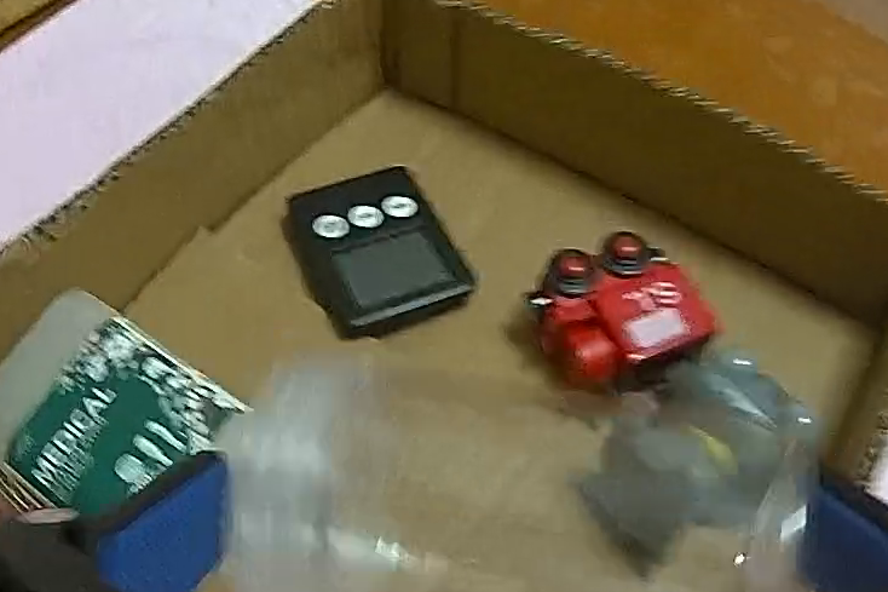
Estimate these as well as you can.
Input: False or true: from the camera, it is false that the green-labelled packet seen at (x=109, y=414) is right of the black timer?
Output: true
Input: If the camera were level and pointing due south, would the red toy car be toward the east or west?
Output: west
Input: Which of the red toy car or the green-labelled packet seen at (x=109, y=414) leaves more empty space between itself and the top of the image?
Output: the green-labelled packet
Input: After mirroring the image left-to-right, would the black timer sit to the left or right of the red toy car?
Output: right
